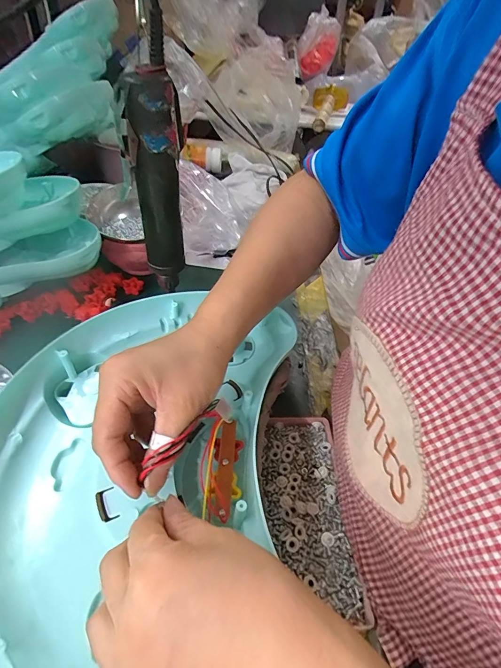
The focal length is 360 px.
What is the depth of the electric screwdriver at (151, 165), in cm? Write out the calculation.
Opposite edges: (150, 65), (159, 282)
True size parallel to the image plane: about 21.2 cm
Size in the image = sqrt((159 - 150)^2 + (282 - 65)^2) = 217 px
Depth = focal length * true size / size in the image = 360 * 21.2 / 217 = 35.2 cm
